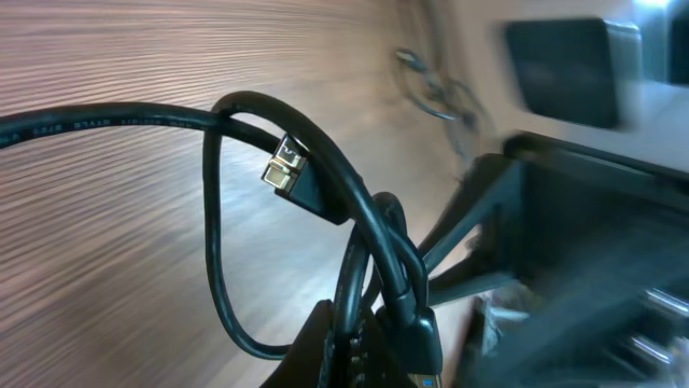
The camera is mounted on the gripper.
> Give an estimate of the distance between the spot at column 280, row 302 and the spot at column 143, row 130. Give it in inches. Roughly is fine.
5 inches
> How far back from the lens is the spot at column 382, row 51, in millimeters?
423 millimeters
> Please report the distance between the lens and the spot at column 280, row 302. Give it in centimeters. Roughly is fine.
23 centimeters
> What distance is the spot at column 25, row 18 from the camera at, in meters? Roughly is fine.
0.14 meters
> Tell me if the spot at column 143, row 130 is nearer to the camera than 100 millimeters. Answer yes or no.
No
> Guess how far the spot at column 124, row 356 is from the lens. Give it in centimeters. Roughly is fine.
15 centimeters
